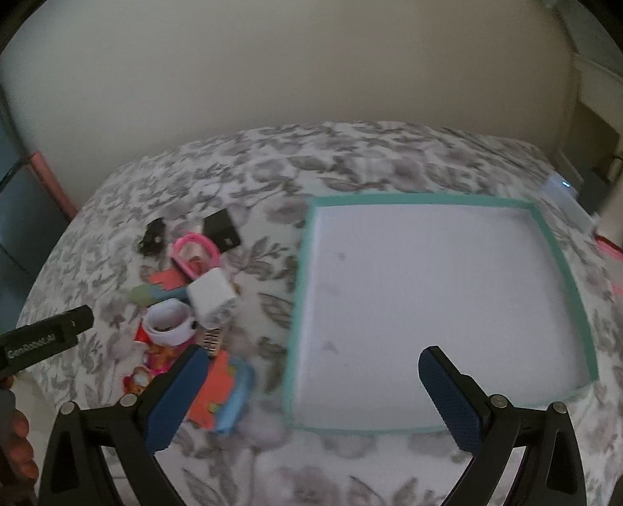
Between pixel (312, 256) and pixel (217, 216), the one closer to the camera is pixel (312, 256).
Relative to the camera, pixel (383, 444) sits at a depth of 14.5 cm.
As far as I can tell, pixel (328, 451) is 14.9 cm from the camera.
Pixel (437, 111) appears at a camera distance of 43.6 cm.
Between pixel (285, 224) and pixel (405, 260), the nearer to the camera turns out to be pixel (405, 260).
The actual distance between pixel (285, 224) and pixel (437, 111) is close to 42.4 cm.
Pixel (312, 256) and pixel (405, 260) sit about 9.5 cm from each other.
